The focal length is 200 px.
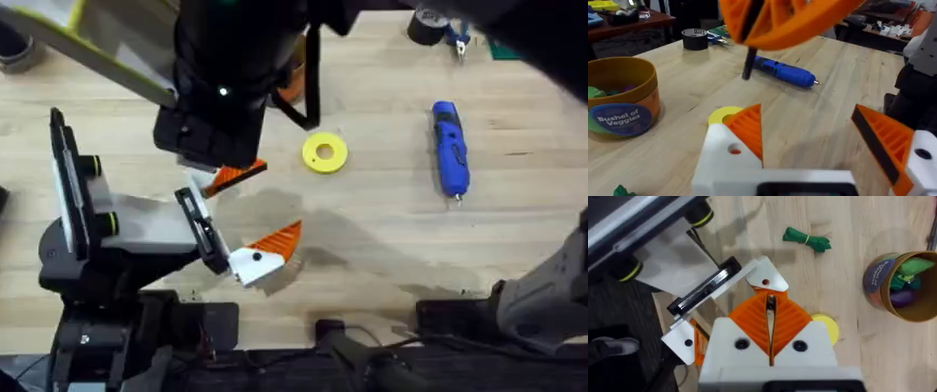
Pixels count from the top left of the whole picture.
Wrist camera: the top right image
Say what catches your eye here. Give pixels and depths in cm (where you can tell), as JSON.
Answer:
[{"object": "holder", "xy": [717, 115], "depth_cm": 39.8}, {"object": "thin black screw", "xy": [750, 62]}]

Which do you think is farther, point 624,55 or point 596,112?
point 624,55

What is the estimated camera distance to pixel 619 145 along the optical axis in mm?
338

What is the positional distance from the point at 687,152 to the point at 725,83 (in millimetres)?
233

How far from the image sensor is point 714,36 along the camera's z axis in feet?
2.433

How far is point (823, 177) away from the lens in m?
0.103

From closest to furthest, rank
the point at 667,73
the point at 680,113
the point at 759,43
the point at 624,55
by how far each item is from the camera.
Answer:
the point at 759,43, the point at 680,113, the point at 667,73, the point at 624,55

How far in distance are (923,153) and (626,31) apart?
1.371 meters

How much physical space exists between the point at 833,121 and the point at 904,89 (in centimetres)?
14.6

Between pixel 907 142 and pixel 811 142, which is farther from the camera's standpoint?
pixel 811 142

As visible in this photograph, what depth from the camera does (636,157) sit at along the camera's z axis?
0.322 m

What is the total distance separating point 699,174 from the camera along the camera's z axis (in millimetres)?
116

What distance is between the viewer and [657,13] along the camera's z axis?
135.4 centimetres

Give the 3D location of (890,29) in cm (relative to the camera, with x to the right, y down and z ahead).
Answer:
(99.3, -53.7, 152.3)

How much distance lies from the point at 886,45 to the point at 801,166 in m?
1.606

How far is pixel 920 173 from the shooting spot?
12.3 cm

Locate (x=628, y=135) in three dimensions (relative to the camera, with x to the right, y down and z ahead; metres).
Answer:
(-0.229, 0.061, 0.343)

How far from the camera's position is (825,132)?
408 millimetres
